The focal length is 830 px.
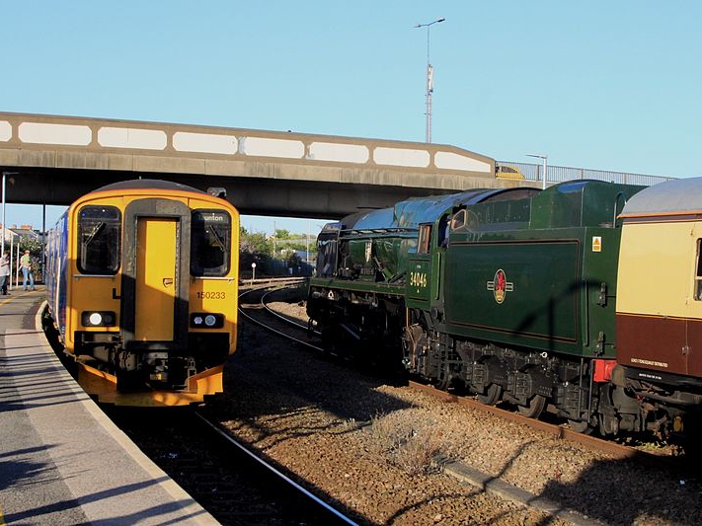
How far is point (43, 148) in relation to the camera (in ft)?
94.1

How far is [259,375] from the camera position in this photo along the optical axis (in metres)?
15.8

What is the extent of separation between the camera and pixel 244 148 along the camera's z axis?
3030cm

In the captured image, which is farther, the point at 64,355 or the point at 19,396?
the point at 64,355

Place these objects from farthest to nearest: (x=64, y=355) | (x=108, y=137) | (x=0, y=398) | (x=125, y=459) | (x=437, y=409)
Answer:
(x=108, y=137), (x=64, y=355), (x=437, y=409), (x=0, y=398), (x=125, y=459)

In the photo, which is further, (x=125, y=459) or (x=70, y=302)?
(x=70, y=302)

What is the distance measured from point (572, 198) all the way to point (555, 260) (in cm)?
80

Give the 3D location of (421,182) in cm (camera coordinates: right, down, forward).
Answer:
(262, -303, 3099)

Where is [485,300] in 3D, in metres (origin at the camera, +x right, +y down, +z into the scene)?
(1.98, 0.55, 12.18)

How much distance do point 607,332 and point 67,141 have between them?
23.8 meters

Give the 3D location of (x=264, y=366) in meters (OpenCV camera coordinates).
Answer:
(-1.80, 2.15, 17.10)

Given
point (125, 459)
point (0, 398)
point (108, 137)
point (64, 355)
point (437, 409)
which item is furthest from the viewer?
point (108, 137)

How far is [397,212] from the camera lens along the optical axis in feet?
54.9

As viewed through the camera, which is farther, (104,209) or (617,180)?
(617,180)

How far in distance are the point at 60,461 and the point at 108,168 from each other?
2283cm

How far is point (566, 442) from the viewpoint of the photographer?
10260mm

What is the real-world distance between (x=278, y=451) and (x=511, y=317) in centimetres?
380

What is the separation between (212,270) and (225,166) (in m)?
19.3

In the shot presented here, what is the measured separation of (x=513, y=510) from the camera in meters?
7.53

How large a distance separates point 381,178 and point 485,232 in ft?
61.6

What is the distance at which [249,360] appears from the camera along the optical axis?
17.9m

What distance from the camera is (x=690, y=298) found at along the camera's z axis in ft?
27.6

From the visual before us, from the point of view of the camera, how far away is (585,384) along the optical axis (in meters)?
10.1
